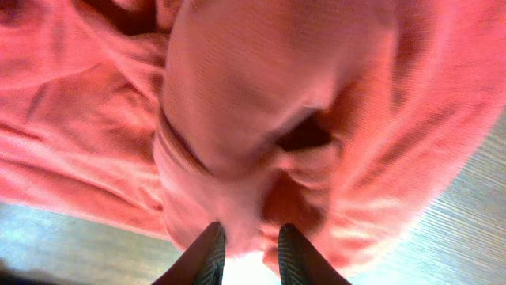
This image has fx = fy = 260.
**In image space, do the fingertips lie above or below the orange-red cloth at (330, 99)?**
below

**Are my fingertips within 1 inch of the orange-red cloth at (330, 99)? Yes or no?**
no

